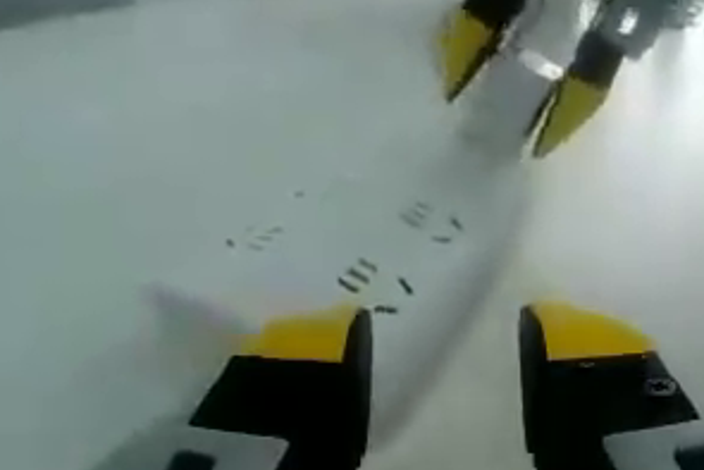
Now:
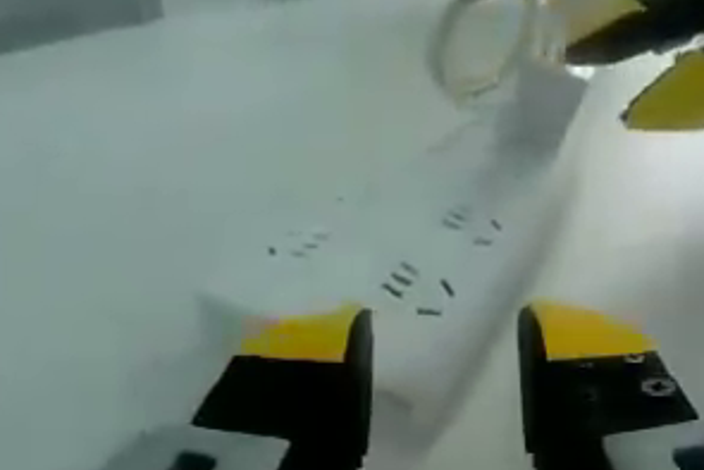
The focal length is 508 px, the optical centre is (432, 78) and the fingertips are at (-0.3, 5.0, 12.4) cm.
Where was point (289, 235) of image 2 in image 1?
[248, 229]
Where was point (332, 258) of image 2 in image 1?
[290, 253]
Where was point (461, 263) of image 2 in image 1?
[420, 261]
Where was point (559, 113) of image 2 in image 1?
[524, 111]
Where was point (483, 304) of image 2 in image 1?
[443, 302]
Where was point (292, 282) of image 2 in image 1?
[251, 276]
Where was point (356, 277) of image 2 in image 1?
[314, 273]
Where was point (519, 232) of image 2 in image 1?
[479, 231]
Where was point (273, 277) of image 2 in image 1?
[232, 271]
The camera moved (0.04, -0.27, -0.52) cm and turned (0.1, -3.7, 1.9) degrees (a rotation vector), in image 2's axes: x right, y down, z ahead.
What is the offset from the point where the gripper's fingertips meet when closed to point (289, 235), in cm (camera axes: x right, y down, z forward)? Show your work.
Same point in image 1: (248, 229)
Lens distortion: too large to triangulate
Depth by eye ≈ 18.5 cm
Right of the camera ≈ -5.5 cm
Down from the camera ≈ 6.1 cm
Offset = (right, down, depth) - fingertips = (-5.5, 6.1, 18.5) - (-0.3, 5.0, 12.4) = (-5.2, 1.1, 6.1) cm
Between the fingers? no
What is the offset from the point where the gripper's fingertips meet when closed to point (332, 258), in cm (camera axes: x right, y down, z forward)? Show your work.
Same point in image 1: (290, 253)
Lens distortion: too large to triangulate
Depth by eye ≈ 17.2 cm
Right of the camera ≈ -3.6 cm
Down from the camera ≈ 6.5 cm
Offset = (right, down, depth) - fingertips = (-3.6, 6.5, 17.2) - (-0.3, 5.0, 12.4) = (-3.3, 1.5, 4.8) cm
Between the fingers? no
